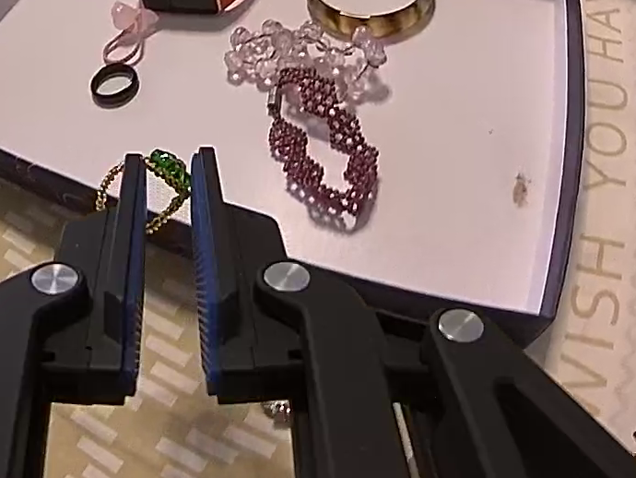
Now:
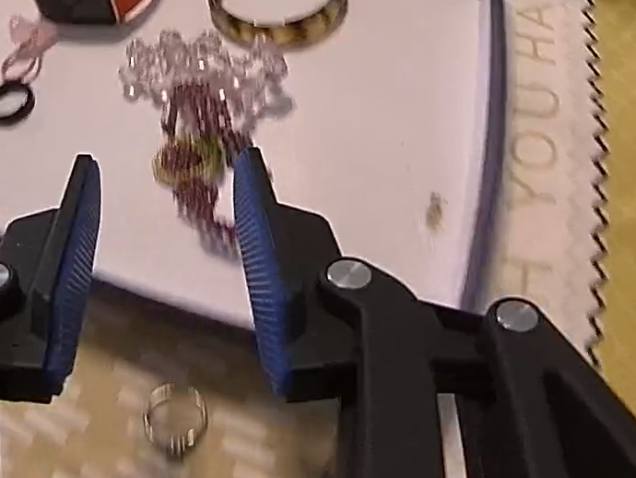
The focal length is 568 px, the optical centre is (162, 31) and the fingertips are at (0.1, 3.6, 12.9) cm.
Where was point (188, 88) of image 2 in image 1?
[295, 72]
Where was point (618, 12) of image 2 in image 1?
out of view
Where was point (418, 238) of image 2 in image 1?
[507, 213]
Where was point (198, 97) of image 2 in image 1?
[305, 81]
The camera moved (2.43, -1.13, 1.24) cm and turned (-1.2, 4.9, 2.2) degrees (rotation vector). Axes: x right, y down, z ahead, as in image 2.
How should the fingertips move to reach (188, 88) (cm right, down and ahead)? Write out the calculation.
Same point in image 1: (295, 72)
Lens distortion: small
Corrected for the turn = (295, 72) rotated by (1.2, -4.9, -2.2) degrees = (246, 55)
Disparity in x = 246 - 188 = 58 px
Pixels from centre = 246 - 162 = 84 px
Depth = (focal length * move right - pixels from centre * move ahead) / disparity = (568 * 2.43 - 84 * 1.24) / 58 = (1380.24 - 104.16) / 58 = 1276.08 / 58 = 22.0 cm
Right of the camera = (x - centre x) * depth / focal length = (188 - 162) * 22.0 / 568 = 1.0 cm
Down from the camera = (y - centre y) * depth / focal length = (88 - 31) * 22.0 / 568 = 2.2 cm
Offset = (right, down, depth) - fingertips = (1.0, 2.2, 22.0) - (0.1, 3.6, 12.9) = (0.9, -1.4, 9.1) cm
Between the fingers? no
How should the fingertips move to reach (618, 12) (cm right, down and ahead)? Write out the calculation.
Same point in image 1: out of view, so can't triangulate
Depth ≈ 19.0 cm
Right of the camera ≈ 20.1 cm
Down from the camera ≈ -0.8 cm
Offset = (right, down, depth) - fingertips = (20.1, -0.8, 19.0) - (0.1, 3.6, 12.9) = (20.0, -4.4, 6.1) cm
Between the fingers? no
